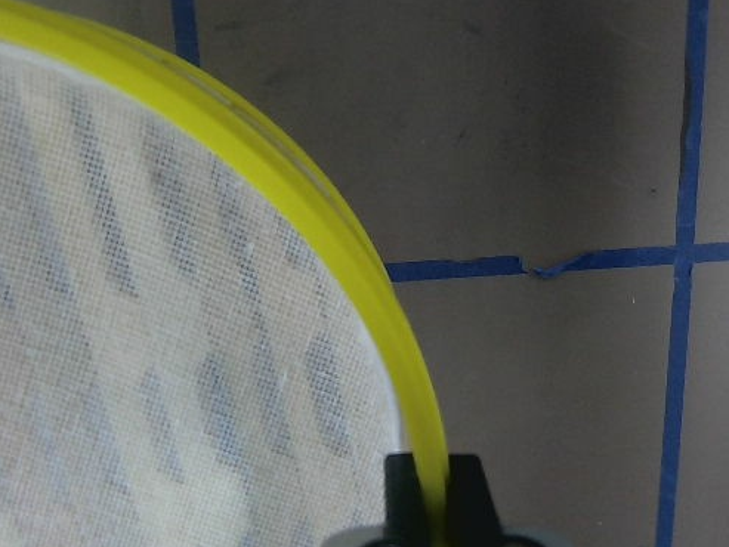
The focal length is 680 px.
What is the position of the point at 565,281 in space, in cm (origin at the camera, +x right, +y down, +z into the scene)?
(10.2, 0.4, 34.4)

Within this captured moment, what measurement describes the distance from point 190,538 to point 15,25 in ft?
0.428

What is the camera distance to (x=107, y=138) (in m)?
0.154

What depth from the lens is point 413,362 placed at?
5.46 inches

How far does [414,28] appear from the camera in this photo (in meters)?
0.306

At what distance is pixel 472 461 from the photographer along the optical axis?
15.4cm

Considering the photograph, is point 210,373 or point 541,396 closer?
point 210,373

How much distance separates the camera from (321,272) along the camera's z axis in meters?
0.159

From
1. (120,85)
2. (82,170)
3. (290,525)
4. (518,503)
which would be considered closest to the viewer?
(120,85)

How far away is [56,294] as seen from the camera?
0.169 m

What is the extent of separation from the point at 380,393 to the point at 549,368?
0.214m

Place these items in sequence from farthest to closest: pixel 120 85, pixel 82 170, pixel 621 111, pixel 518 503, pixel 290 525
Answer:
pixel 518 503 → pixel 621 111 → pixel 290 525 → pixel 82 170 → pixel 120 85

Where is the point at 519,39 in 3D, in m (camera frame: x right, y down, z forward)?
(0.072, -0.108, 0.309)

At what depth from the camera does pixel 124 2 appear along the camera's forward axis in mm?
297

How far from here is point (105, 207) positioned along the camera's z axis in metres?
0.161

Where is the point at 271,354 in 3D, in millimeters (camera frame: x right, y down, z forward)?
(-23, 20, 170)

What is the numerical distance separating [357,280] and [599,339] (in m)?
0.255

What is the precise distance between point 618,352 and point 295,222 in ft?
0.898

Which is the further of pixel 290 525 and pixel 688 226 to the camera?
pixel 688 226

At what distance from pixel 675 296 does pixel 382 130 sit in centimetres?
17.4

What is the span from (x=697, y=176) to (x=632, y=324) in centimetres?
8.2

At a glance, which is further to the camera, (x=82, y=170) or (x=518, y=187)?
(x=518, y=187)

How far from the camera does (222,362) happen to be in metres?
0.172
